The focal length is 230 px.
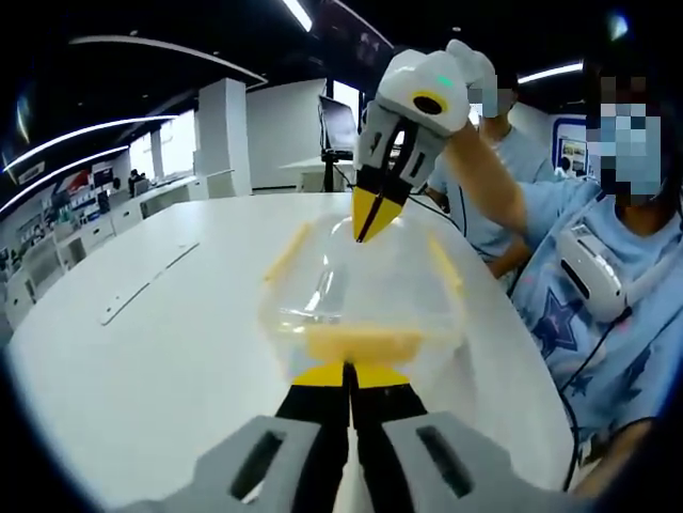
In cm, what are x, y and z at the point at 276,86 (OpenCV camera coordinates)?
(-152.6, -368.3, 370.5)

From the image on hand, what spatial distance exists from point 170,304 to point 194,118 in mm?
5875

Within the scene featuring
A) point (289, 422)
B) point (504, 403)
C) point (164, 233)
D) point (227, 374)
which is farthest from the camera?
point (164, 233)

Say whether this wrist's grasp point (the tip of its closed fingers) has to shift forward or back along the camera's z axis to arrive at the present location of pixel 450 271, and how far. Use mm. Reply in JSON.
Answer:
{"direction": "forward", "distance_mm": 41}

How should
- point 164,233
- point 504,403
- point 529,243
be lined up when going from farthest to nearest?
point 164,233, point 529,243, point 504,403

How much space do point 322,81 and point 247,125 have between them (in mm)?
1947

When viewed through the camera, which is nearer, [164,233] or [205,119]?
[164,233]

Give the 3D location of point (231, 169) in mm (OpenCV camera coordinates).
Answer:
(-2164, -1604, 3586)

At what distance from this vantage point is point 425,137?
6.73 inches

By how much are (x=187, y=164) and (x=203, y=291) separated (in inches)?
229.84

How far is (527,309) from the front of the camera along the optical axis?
0.276m

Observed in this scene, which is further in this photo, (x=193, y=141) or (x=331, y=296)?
(x=193, y=141)

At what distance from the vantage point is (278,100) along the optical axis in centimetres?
386.7

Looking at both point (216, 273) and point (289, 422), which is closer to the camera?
point (289, 422)

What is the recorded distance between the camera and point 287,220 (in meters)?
0.523

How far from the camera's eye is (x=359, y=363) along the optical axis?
10.4cm

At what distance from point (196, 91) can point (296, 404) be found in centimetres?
548.4

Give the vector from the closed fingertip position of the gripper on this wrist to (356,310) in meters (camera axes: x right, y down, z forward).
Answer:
(0.013, 0.009, 0.117)

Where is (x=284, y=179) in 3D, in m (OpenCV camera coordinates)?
(-1.383, -1.687, 4.648)

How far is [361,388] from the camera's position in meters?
0.077

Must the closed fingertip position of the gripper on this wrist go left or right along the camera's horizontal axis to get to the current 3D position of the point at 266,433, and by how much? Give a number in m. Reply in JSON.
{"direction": "left", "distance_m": 0.020}

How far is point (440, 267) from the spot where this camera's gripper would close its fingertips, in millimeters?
113

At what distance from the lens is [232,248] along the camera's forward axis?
0.394 metres

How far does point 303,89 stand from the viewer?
12.254 feet

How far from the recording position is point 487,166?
0.267 metres

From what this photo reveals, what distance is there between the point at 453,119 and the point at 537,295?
30.4 cm

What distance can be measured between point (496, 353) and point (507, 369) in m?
0.022
